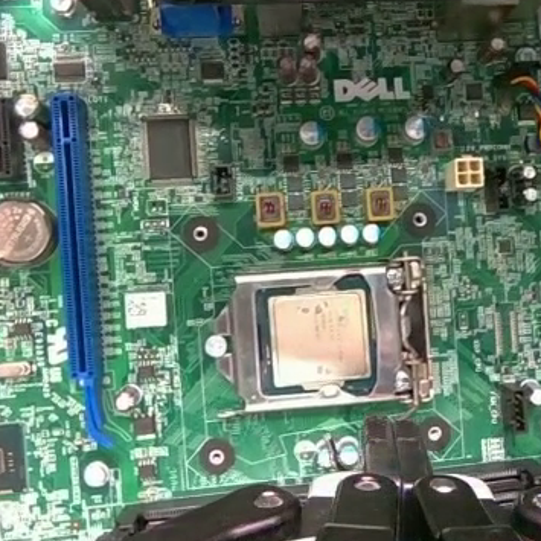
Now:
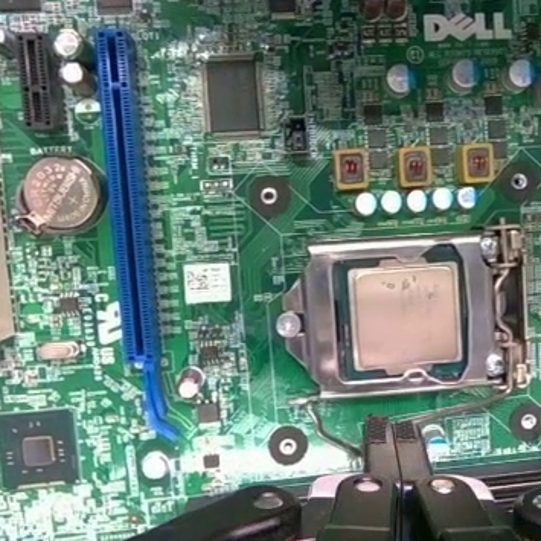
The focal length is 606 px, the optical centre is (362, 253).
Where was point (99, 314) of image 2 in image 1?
[49, 338]
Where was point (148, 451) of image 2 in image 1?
[90, 462]
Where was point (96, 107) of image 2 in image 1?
[51, 159]
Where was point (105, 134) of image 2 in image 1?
[58, 181]
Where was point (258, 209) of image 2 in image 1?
[191, 245]
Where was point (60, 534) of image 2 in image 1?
[7, 539]
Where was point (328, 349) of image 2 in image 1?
[252, 368]
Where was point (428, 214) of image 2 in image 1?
[339, 248]
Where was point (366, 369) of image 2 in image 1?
[285, 385]
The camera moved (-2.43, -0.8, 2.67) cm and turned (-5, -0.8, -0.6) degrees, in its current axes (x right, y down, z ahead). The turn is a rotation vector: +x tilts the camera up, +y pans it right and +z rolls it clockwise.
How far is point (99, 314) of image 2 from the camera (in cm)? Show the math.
In image 1: (49, 338)
Lens distortion: small
Without the rotation = (49, 338) rotated by (5, 0.8, 0.6) degrees = (62, 281)
Shift in x = 62 - 99 = -37 px
Pixels from centre = 62 - 362 = -300 px
Depth = (focal length × move right - pixels from centre × move ahead) / shift = (606 × (-2.43) - (-300) × 2.67) / (-37) = (-1472.58 - (-801)) / (-37) = -671.58 / (-37) = 18.2 cm
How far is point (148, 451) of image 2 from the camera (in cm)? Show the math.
In image 1: (90, 462)
Lens distortion: small
Without the rotation = (90, 462) rotated by (5, 0.8, 0.6) degrees = (105, 401)
Shift in y = 401 - 451 = -50 px
Pixels from centre = 401 - 253 = 148 px
Depth = (focal length × move down - pixels from centre × move ahead) / shift = (606 × (-0.8) - 148 × 2.67) / (-50) = (-484.8 - 395.16) / (-50) = -879.96 / (-50) = 17.6 cm
